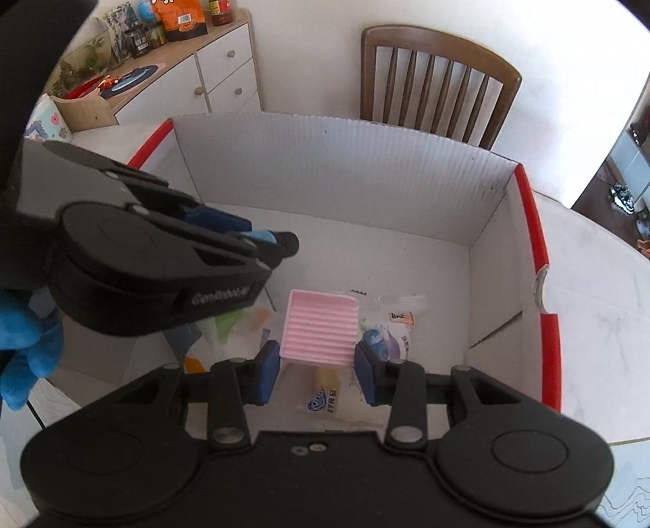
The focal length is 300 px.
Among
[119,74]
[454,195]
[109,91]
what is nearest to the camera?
[454,195]

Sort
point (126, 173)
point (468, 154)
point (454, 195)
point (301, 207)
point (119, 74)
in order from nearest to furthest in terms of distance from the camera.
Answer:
point (126, 173)
point (468, 154)
point (454, 195)
point (301, 207)
point (119, 74)

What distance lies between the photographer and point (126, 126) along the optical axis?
1.331 ft

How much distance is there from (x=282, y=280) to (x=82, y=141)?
52.4 cm

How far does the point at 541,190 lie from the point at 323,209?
112.0 cm

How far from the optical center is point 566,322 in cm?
22.4

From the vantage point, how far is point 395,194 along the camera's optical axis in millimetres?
232

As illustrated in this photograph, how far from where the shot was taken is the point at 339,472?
4.7 centimetres

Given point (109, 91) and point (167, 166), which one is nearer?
point (167, 166)

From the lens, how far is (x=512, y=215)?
175 millimetres

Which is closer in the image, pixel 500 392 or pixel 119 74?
pixel 500 392

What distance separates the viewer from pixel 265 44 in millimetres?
766

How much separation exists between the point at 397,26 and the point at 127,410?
36.46 inches

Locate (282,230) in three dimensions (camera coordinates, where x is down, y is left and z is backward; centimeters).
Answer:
(-4.4, 3.4, -27.6)

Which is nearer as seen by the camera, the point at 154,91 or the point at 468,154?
the point at 468,154

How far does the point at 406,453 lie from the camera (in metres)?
0.05

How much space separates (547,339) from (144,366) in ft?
0.91

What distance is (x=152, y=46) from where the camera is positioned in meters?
0.58

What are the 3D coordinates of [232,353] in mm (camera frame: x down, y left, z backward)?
(49, 56, -189)

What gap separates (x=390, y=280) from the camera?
0.25m

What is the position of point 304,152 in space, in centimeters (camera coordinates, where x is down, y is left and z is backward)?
(-9.5, 1.1, -21.8)

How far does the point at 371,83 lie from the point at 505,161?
0.78 meters

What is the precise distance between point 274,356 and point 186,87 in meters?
0.73
